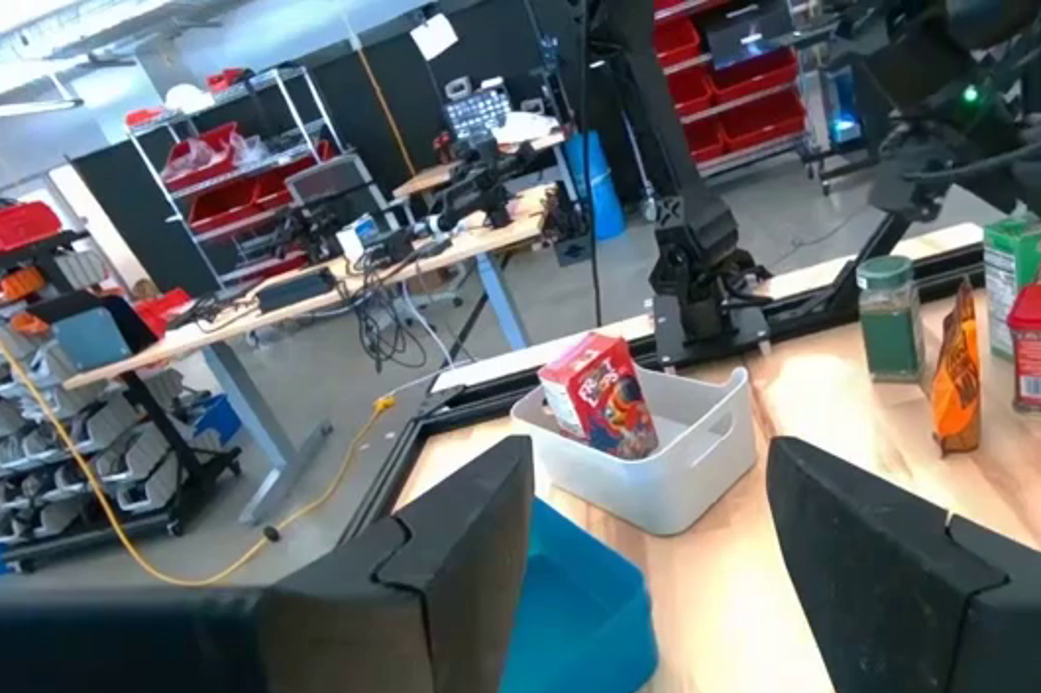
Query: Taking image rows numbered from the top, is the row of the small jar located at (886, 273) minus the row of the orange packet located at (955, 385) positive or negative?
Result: Negative.
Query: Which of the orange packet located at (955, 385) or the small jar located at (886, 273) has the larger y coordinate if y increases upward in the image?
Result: The small jar.
